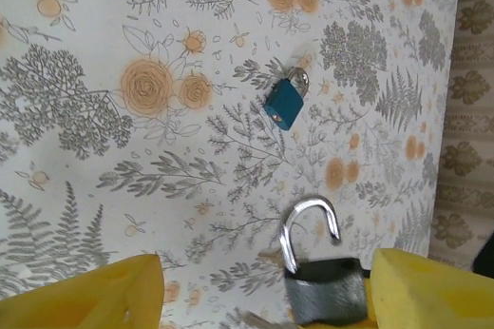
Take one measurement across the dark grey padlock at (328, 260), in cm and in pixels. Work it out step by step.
True size ~ 2.8 cm
Endpoints: (285, 266), (353, 258)
Apparent size = sqrt((353 - 285)**2 + (266 - 258)**2) = 68 px
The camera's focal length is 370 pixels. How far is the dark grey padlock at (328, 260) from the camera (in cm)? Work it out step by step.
Distance from the camera = focal length * true size / apparent size = 370 * 2.8 / 68 = 15.2 cm
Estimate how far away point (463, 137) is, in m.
0.721
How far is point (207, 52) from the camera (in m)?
0.303
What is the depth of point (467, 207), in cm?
69.9
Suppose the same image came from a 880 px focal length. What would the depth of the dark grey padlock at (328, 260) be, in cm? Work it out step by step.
Distance from the camera = focal length * true size / apparent size = 880 * 2.8 / 68 = 36.2 cm
